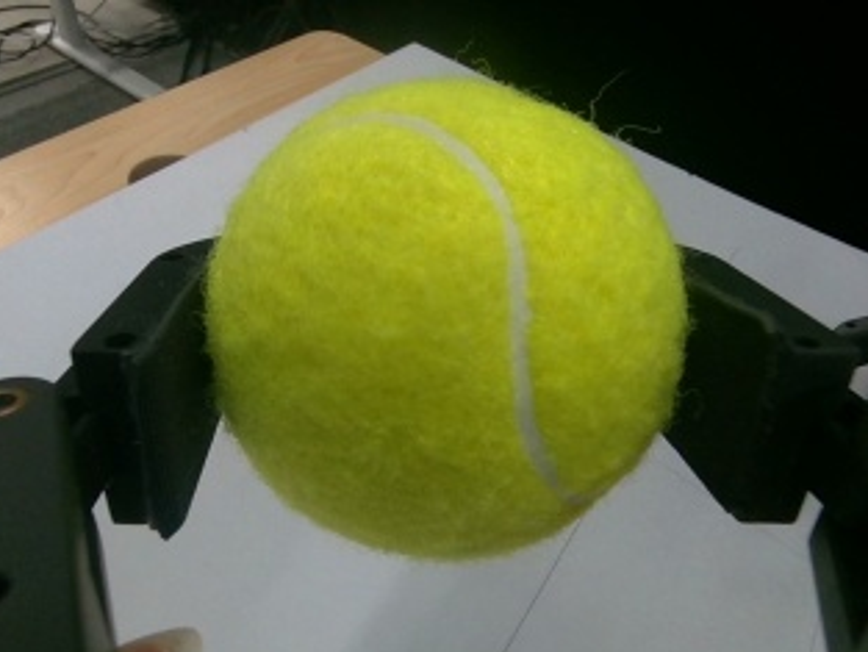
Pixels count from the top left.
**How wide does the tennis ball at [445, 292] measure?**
0.069 metres

